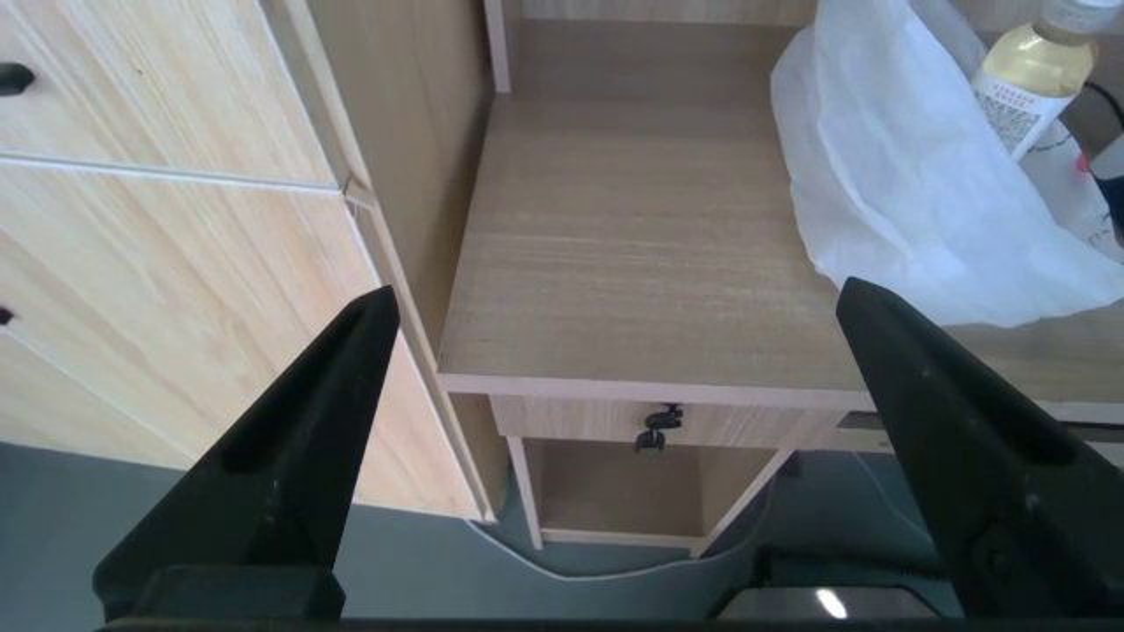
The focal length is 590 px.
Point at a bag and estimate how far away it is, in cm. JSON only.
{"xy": [914, 176], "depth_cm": 38.4}
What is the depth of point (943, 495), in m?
0.091
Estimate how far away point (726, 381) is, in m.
0.396
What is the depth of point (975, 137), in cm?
36.5
